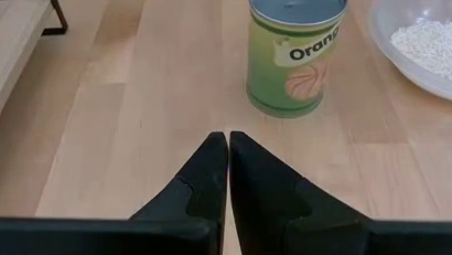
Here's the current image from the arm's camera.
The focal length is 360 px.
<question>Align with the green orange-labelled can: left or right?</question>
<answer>Right.</answer>
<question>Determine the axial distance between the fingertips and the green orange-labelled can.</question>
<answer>Approximately 0.143 meters.</answer>
